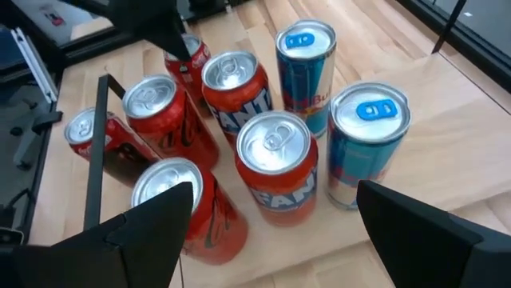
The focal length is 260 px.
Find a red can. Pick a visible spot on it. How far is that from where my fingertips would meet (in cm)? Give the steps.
Where the fingertips would meet: at (277, 190), depth ≈ 10.9 cm
Red can: at (164, 119), depth ≈ 23.7 cm
Forward = object depth - fingertip depth = 23.7 - 10.9 = 12.8 cm
Right of the fingertips ≈ -9.1 cm
Down from the fingertips ≈ -4.3 cm
Distance = √(forward² + right² + down²) = √(12.8² + (-9.1)² + (-4.3)²) = 16.3 cm
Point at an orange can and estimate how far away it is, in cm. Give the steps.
Position in the image: (235, 78)
Edges: (210, 110), (267, 78)
Span in the image = √((267 - 210)² + (110 - 78)²) = 65 px
Actual span ≈ 6.2 cm
Distance = focal length × actual span / span in the image = 260 × 6.2 / 65 = 24.8 cm
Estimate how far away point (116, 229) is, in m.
0.066
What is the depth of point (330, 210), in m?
0.278
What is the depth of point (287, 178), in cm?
18.2
